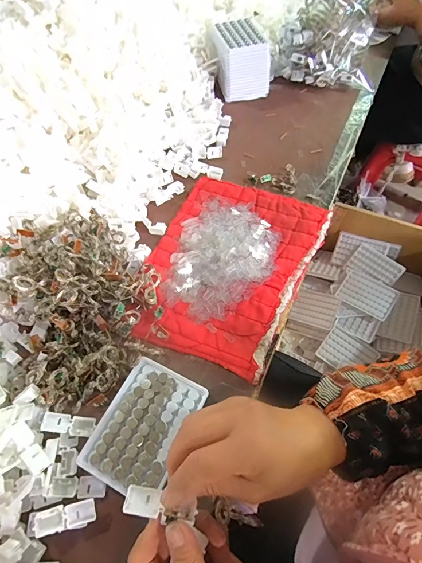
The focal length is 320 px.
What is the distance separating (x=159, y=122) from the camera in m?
0.588

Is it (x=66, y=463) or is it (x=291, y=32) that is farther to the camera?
(x=291, y=32)

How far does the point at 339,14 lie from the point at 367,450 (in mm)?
776

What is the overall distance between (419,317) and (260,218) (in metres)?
0.544

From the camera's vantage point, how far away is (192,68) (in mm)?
651

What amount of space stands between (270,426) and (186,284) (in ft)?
0.831

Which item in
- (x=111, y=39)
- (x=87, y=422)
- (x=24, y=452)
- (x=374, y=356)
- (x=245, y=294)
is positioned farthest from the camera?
(x=374, y=356)

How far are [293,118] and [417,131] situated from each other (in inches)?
20.99

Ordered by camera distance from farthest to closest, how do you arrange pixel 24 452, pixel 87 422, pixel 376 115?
pixel 376 115 → pixel 87 422 → pixel 24 452

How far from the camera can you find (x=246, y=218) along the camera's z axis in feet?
1.678

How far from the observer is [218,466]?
0.219 meters

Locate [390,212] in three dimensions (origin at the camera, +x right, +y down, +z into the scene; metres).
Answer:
(0.813, -0.311, 1.453)

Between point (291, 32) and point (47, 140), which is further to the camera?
point (291, 32)

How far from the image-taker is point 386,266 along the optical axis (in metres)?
0.828

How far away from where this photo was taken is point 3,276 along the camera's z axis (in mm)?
409

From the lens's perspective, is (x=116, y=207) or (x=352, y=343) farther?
(x=352, y=343)

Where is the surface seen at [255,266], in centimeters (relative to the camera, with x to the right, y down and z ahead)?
(6.4, -2.1, 46.0)

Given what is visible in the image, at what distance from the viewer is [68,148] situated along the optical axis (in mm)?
497

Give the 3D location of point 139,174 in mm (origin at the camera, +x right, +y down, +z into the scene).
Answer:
(-120, -178, 534)

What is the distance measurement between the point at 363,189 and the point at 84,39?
99.3cm

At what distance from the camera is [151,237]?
0.509 meters

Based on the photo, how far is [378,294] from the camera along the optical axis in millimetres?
805

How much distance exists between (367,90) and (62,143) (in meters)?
0.634
